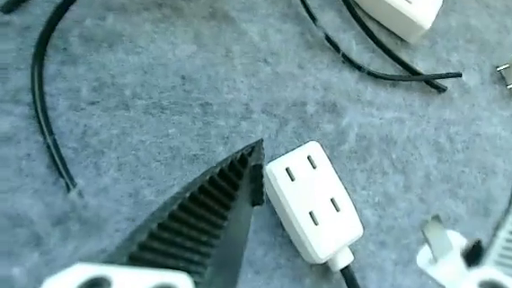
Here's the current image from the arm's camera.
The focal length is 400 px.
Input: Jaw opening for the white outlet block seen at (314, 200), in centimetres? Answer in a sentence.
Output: The estimated width of the white outlet block seen at (314, 200) is 3.2 centimetres.
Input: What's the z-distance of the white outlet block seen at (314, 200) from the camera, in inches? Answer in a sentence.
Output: The white outlet block seen at (314, 200) is at a depth of 7.2 inches.
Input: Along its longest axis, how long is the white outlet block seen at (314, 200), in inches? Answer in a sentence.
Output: Lengthwise, the white outlet block seen at (314, 200) comes in at around 2.2 inches.
